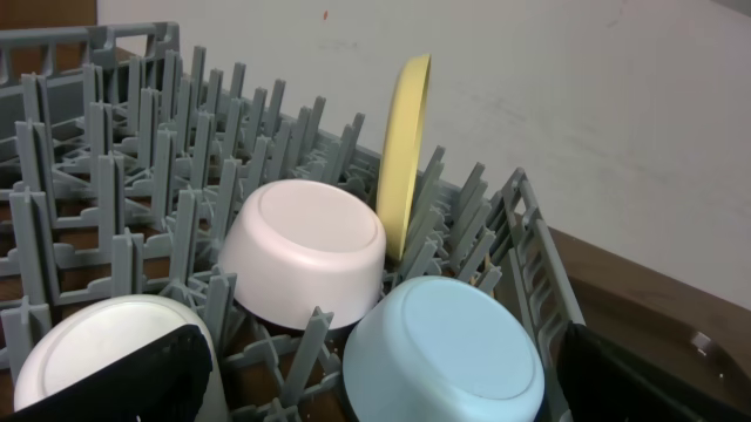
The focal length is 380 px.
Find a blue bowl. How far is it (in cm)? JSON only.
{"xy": [452, 353], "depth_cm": 19.7}
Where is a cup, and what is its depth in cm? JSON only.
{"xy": [100, 345], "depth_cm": 13.1}
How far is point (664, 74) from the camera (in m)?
0.501
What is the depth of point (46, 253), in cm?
20.9
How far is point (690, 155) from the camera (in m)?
0.539
